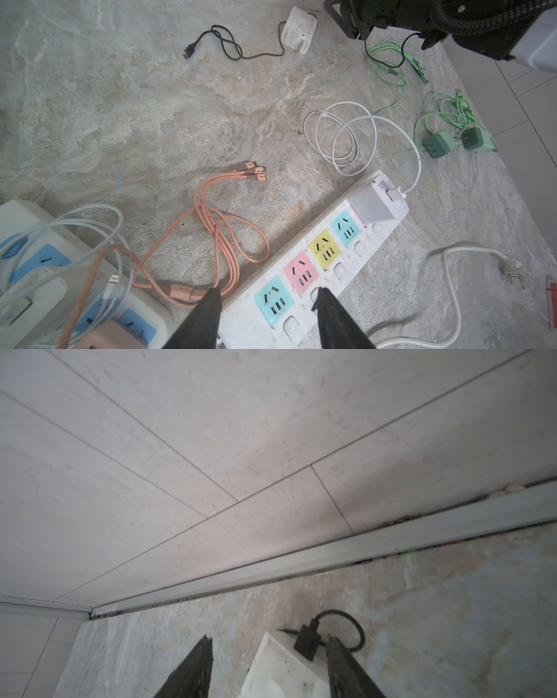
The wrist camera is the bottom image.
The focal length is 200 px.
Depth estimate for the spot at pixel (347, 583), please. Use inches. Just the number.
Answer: 5.9
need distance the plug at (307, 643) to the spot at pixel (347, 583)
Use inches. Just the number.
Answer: 2.0
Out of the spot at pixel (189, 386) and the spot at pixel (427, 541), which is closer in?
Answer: spot at pixel (189, 386)
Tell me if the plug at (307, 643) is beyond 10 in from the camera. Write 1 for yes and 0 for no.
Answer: 0
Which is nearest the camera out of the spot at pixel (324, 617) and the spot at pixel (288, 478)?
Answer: spot at pixel (288, 478)
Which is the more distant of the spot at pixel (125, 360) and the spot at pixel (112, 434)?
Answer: spot at pixel (112, 434)
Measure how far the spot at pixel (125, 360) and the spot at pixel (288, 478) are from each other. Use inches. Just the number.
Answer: 3.6
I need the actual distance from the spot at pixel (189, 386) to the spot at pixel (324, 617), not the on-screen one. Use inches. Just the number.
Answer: 6.2
